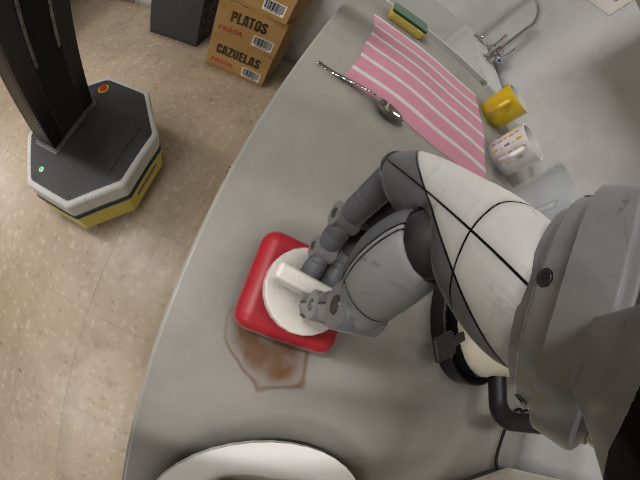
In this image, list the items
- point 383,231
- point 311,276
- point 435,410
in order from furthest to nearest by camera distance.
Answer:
point 435,410, point 311,276, point 383,231

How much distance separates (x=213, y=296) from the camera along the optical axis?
0.203 m

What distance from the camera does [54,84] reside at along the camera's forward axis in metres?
0.450

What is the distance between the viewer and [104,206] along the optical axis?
75.1 cm

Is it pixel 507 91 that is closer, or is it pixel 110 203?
pixel 507 91

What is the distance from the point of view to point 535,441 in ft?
1.023

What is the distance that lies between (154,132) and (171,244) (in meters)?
0.430

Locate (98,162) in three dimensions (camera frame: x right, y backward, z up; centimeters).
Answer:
(-73.0, -69.0, 25.6)

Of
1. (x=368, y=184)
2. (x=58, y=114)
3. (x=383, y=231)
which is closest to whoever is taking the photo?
(x=383, y=231)

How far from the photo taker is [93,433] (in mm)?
629

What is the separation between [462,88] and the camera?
1.675ft

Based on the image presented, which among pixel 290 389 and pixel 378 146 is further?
pixel 378 146

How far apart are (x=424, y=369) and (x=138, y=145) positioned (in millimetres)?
995

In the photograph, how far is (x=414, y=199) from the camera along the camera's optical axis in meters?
0.092

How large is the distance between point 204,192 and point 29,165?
74.4 cm

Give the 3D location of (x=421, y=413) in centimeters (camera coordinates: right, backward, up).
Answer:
(11.4, -25.6, -19.4)

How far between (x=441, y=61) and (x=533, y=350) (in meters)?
0.685

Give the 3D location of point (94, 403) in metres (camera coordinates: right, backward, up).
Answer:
(-0.852, -0.676, -0.618)

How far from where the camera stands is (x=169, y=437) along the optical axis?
0.155 metres

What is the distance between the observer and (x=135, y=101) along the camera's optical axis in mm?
786

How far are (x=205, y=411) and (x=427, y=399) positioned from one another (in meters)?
0.233

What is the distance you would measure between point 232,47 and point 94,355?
150.3cm

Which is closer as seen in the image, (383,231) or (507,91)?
(383,231)
